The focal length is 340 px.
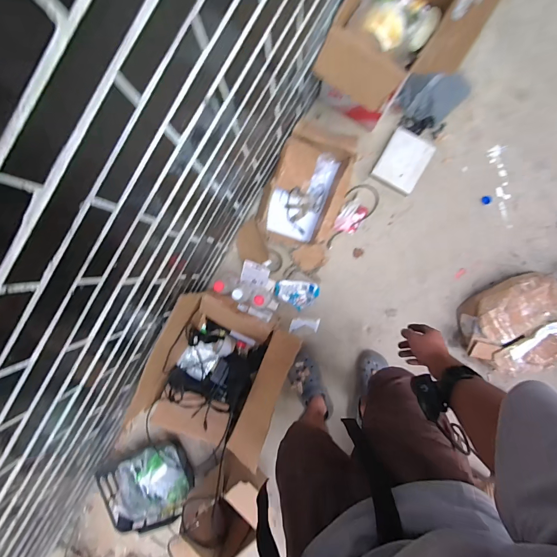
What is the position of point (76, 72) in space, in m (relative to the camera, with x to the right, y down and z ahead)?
(-0.176, -0.179, 0.299)

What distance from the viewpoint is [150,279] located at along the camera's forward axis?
70.8 centimetres

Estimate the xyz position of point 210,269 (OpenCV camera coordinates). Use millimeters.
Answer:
(-225, -30, 1131)

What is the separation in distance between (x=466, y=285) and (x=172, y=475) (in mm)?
1230

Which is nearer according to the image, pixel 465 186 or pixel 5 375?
pixel 5 375

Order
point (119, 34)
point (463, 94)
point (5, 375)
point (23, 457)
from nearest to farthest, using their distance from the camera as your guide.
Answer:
1. point (119, 34)
2. point (5, 375)
3. point (23, 457)
4. point (463, 94)

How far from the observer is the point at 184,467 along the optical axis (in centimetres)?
120.6

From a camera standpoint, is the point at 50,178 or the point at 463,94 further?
the point at 463,94

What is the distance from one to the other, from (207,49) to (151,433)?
3.644 ft

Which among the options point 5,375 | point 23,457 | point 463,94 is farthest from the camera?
point 463,94

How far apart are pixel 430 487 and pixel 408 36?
1085mm

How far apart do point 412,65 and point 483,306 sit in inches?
30.35

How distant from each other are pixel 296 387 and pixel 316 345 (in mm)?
164

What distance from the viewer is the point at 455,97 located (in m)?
1.14

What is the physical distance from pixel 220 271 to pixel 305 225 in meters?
0.35

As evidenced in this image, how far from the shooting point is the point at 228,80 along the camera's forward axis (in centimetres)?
55.3

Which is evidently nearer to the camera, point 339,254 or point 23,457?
point 23,457

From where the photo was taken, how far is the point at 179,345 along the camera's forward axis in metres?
1.14

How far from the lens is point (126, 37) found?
0.33m

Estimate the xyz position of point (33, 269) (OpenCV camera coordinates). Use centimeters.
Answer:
(-27.0, -1.0, 37.9)

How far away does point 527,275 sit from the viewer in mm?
1148

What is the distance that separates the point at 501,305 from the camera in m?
1.12

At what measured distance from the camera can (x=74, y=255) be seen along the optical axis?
1.419ft
